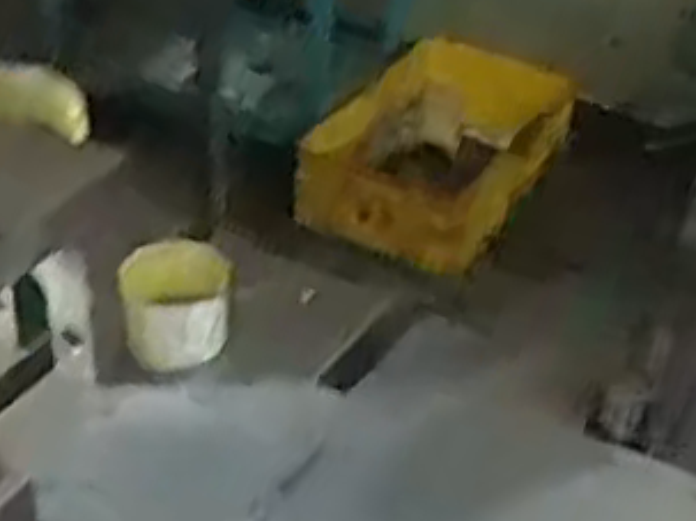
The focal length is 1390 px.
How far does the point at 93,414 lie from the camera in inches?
29.86

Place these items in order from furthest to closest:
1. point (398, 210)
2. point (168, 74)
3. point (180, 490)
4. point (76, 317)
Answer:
point (398, 210)
point (168, 74)
point (76, 317)
point (180, 490)

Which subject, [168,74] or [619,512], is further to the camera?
[168,74]

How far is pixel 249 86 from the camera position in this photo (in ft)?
7.84

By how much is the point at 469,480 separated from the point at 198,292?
0.656 feet

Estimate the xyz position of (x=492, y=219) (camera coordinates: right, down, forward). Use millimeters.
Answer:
(267, -77, 2602)

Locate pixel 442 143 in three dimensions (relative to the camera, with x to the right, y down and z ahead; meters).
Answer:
(0.176, -0.220, 2.628)

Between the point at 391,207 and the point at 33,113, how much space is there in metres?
1.73

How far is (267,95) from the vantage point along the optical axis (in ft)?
8.04

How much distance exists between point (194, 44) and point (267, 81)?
2.299ft

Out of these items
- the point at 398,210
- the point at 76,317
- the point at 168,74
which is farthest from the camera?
the point at 398,210

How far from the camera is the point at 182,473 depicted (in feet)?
2.42

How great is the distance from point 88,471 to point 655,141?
2.09m

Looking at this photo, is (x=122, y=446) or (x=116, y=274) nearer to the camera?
(x=122, y=446)

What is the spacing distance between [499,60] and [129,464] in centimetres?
191.6

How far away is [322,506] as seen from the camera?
73.8cm

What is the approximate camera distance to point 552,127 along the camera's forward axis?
2.59 metres

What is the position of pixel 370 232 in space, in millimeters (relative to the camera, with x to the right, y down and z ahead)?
(43, -52, 2643)

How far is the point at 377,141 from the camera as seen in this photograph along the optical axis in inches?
103.71

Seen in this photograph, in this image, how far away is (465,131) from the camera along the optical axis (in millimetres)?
2635

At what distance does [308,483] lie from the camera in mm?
740

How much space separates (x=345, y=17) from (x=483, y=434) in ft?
5.05

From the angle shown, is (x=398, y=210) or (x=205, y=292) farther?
(x=398, y=210)
